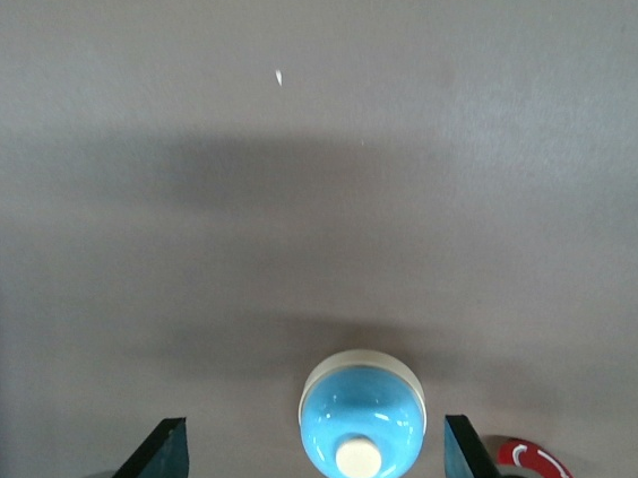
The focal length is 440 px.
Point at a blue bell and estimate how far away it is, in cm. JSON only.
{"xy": [361, 431], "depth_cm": 18.9}
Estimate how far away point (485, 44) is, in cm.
18.1
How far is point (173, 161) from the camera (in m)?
0.204
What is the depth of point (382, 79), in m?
0.188
